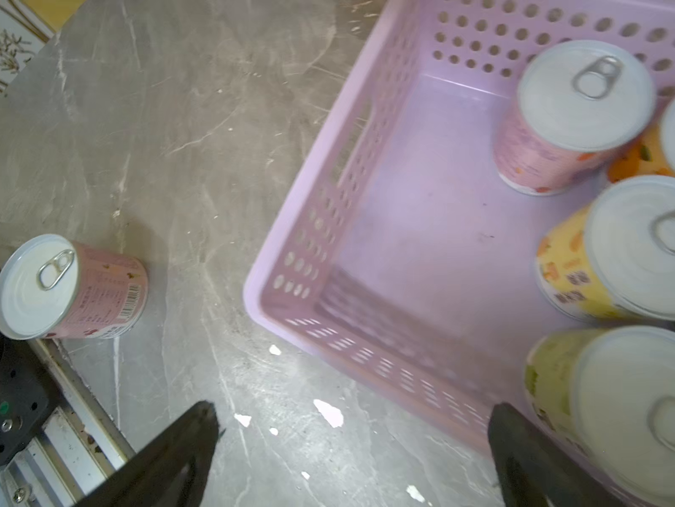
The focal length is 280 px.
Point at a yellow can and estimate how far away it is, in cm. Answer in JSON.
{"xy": [647, 254], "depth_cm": 15.5}
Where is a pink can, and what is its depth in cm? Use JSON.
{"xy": [70, 289], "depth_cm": 21.2}
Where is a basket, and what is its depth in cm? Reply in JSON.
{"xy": [391, 280], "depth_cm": 23.5}
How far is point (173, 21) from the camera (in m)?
0.350
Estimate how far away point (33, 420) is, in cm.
24.7
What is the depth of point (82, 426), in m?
0.249
